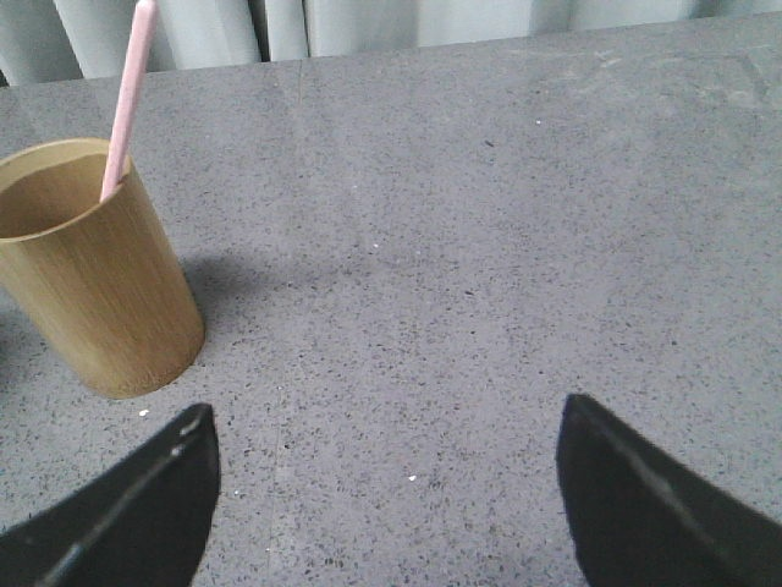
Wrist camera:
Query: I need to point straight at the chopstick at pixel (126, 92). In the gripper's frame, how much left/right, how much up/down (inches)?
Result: left by 4.5 inches, up by 2.2 inches
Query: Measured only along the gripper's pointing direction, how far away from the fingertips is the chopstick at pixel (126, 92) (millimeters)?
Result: 167 millimeters
